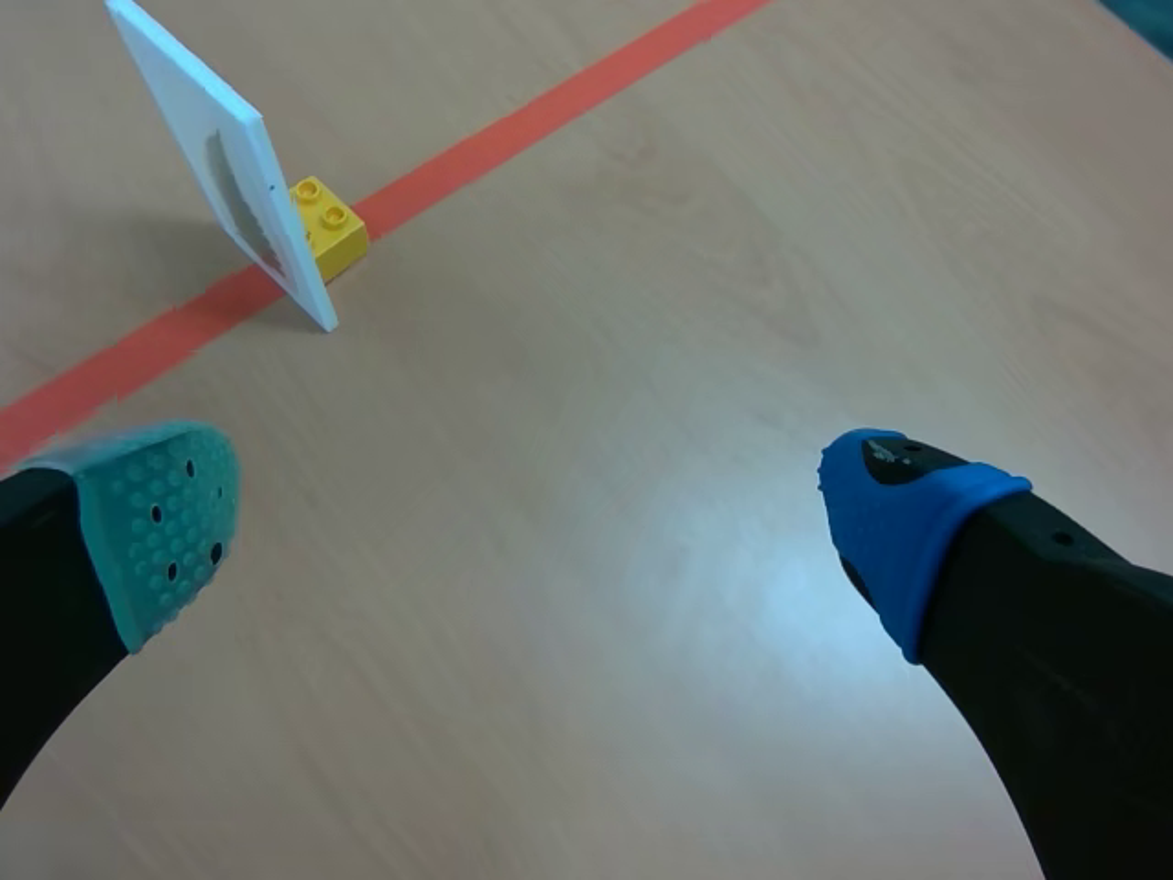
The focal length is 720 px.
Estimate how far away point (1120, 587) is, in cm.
6.3
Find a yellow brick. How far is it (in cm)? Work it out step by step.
Position in the image: (327, 224)
Opposite edges: (314, 176), (349, 267)
Span in the image = √((349 − 314)² + (267 − 176)²) = 97 px
Actual span ≈ 3.7 cm
Depth = focal length × actual span / span in the image = 720 × 3.7 / 97 = 27.5 cm
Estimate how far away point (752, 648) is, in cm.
26.7
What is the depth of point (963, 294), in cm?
32.6
